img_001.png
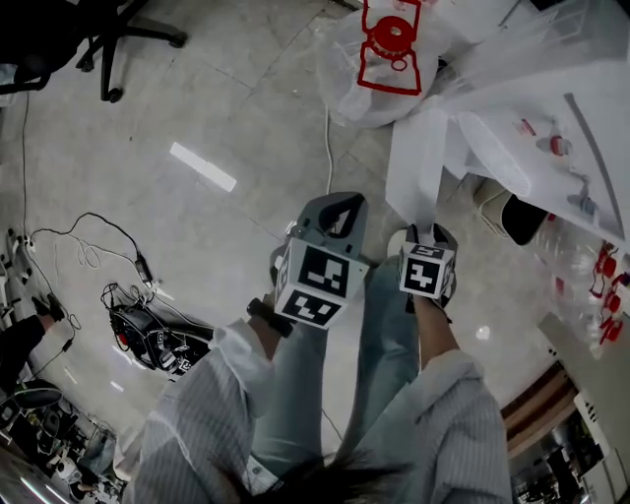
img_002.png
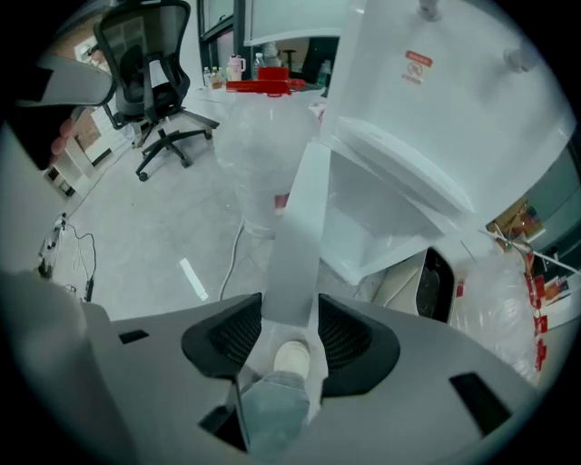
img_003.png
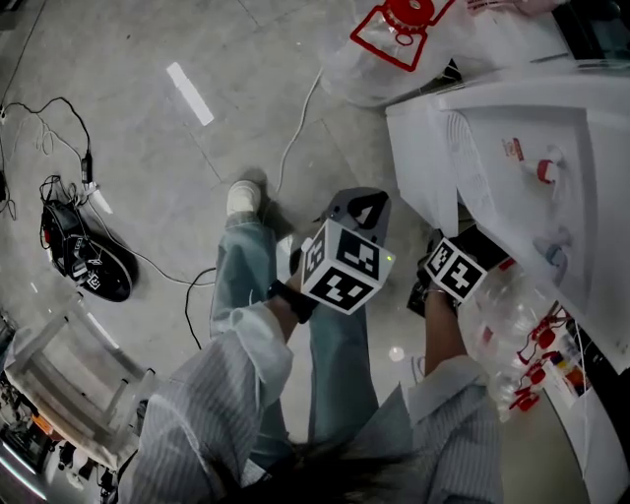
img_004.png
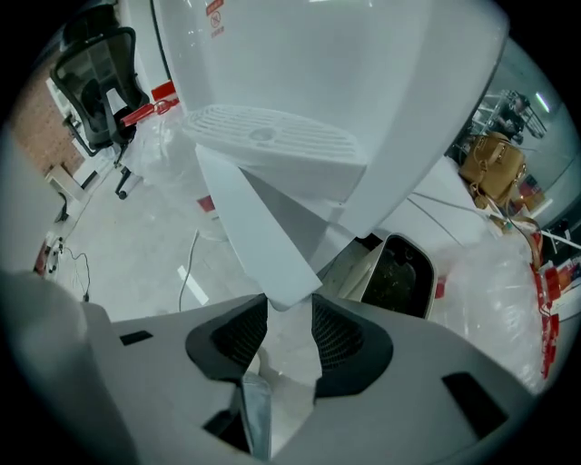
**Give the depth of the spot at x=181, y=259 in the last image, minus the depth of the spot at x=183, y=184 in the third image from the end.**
-21.0 cm.

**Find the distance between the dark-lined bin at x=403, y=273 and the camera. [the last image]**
Roughly 33.0 cm.

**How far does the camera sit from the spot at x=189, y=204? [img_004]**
Roughly 32.6 cm.

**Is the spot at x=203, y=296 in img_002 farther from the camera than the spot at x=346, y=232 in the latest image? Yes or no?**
Yes.

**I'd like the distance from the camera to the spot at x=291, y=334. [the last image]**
Roughly 37.6 cm.

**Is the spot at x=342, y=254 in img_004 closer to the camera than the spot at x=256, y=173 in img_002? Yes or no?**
No.

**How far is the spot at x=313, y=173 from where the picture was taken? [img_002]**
Roughly 16.5 cm.

